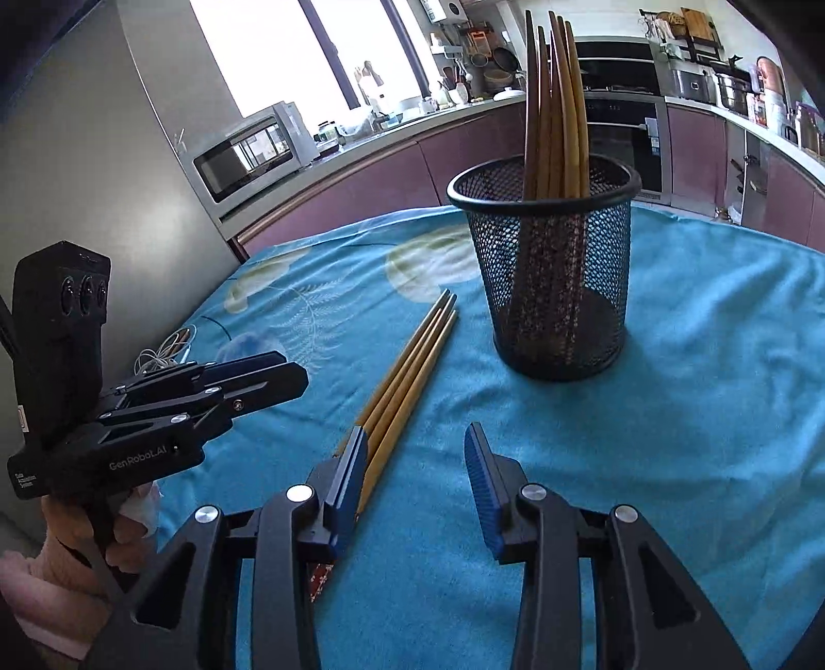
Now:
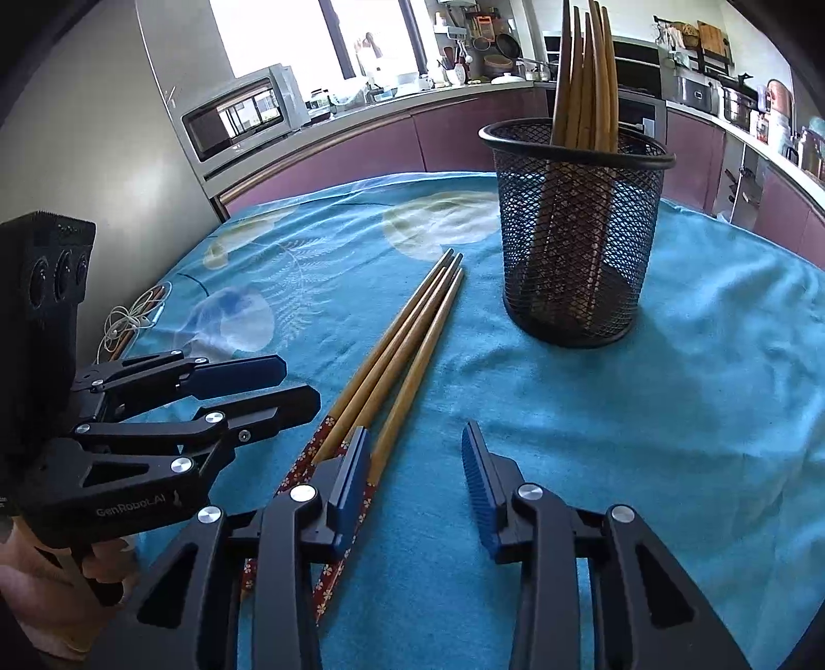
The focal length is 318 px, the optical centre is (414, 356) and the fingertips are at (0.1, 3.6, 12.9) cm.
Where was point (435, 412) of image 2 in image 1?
[426, 449]
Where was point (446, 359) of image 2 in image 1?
[437, 400]
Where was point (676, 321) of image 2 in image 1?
[664, 344]
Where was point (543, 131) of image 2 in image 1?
[516, 170]
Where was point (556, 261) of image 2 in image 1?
[535, 302]
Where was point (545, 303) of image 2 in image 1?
[528, 343]
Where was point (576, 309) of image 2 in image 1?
[555, 346]
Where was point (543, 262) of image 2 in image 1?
[524, 304]
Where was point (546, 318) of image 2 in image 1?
[530, 356]
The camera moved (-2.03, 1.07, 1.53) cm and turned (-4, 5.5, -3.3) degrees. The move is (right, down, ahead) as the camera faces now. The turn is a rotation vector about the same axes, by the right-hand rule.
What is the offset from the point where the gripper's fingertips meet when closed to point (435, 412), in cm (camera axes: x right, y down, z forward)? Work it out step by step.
Same point in image 1: (426, 449)
Lens distortion: small
Corrected for the turn = (426, 449) rotated by (4, -5.5, 3.3) degrees = (391, 425)
Parallax in x = 391 - 435 = -44 px
Pixels from centre = 391 - 414 = -23 px
Depth = (focal length * move right - pixels from centre * move ahead) / parallax = (318 * (-2.03) - (-23) * 1.53) / (-44) = (-645.54 - (-35.19)) / (-44) = -610.35 / (-44) = 13.9 cm
Right of the camera = (x - centre x) * depth / focal length = (435 - 414) * 13.9 / 318 = 0.9 cm
Down from the camera = (y - centre y) * depth / focal length = (412 - 356) * 13.9 / 318 = 2.4 cm
Offset = (right, down, depth) - fingertips = (0.9, 2.4, 13.9) - (0.1, 3.6, 12.9) = (0.8, -1.2, 1.0) cm
Between the fingers? maybe
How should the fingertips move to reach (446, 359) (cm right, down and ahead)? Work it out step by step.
Same point in image 1: (437, 400)
Lens distortion: small
Corrected for the turn = (437, 400) rotated by (4, -5.5, 3.3) degrees = (404, 378)
Parallax in x = 404 - 446 = -42 px
Pixels from centre = 404 - 414 = -10 px
Depth = (focal length * move right - pixels from centre * move ahead) / parallax = (318 * (-2.03) - (-10) * 1.53) / (-42) = (-645.54 - (-15.3)) / (-42) = -630.24 / (-42) = 15.0 cm
Right of the camera = (x - centre x) * depth / focal length = (446 - 414) * 15.0 / 318 = 1.5 cm
Down from the camera = (y - centre y) * depth / focal length = (359 - 356) * 15.0 / 318 = 0.1 cm
Offset = (right, down, depth) - fingertips = (1.5, 0.1, 15.0) - (0.1, 3.6, 12.9) = (1.4, -3.5, 2.1) cm
Between the fingers? no
